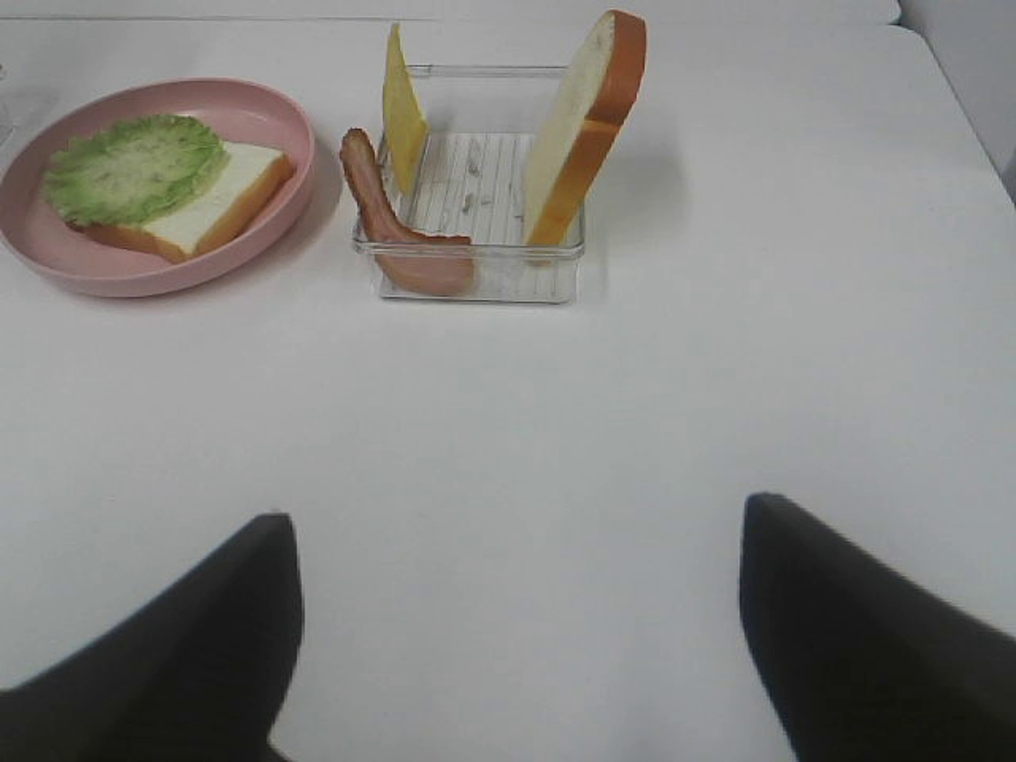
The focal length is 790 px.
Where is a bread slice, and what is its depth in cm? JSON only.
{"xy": [207, 223], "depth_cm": 49.5}
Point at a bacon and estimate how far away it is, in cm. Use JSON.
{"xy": [435, 277], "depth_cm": 46.6}
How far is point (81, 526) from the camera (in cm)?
39.2
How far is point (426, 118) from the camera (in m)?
0.585
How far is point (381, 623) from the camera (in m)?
0.356
